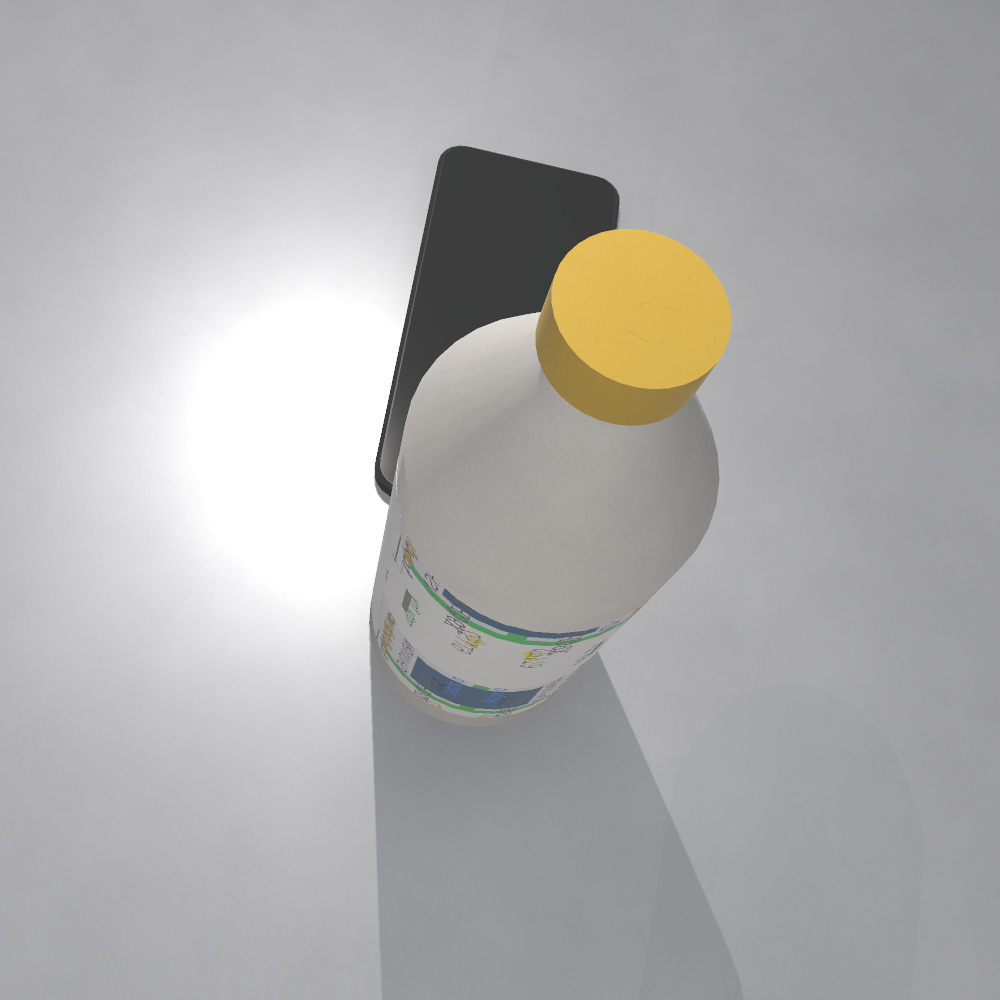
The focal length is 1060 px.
The camera is separated from the spot at pixel [254, 24] by 41.8 cm.
In camera coordinates, the bottle at [550, 481] has a depth of 19.2 cm.
A string stretched from the spot at pixel [510, 459] to the bottle at [550, 481] would measure 0.8 cm.
The estimated depth of the spot at pixel [59, 647] from the camera is 31.6 cm.
Between the spot at pixel [556, 216] and the spot at pixel [510, 459], the greater distance from the camera belongs to the spot at pixel [556, 216].
